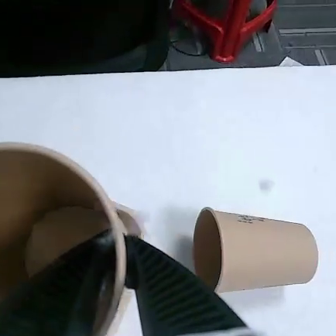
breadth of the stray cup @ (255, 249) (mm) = 58
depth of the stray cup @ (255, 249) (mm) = 265
